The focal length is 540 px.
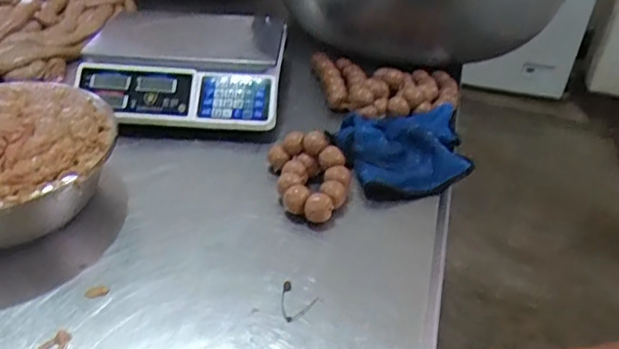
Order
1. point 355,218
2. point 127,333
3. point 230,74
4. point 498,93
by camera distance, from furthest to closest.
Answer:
point 498,93, point 230,74, point 355,218, point 127,333

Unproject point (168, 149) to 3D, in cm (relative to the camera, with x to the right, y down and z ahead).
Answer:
(-21.3, -3.8, 81.3)

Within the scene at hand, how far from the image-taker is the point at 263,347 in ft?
1.832

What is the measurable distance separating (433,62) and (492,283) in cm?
85.8

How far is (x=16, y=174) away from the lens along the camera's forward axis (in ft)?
1.866

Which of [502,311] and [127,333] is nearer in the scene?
[127,333]

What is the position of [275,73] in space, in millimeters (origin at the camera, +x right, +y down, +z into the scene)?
(-53, -157, 840)

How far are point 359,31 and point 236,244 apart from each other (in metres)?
0.500

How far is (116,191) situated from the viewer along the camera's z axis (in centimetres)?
74.6

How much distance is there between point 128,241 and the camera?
679 millimetres

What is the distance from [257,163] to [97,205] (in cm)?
23.5

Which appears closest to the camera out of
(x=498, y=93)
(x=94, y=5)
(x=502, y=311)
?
(x=94, y=5)

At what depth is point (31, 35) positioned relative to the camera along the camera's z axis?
1.004 meters

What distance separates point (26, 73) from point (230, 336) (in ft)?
2.129

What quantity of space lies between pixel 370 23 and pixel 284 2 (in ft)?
0.800

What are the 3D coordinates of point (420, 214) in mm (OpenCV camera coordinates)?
(156, 55, 756)

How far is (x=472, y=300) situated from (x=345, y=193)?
1.080m

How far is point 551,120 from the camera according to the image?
2186 millimetres

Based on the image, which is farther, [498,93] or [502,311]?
[498,93]

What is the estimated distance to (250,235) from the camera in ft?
2.264

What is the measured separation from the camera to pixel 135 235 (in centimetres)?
68.8

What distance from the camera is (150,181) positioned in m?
0.763

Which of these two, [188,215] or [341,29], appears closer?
[188,215]
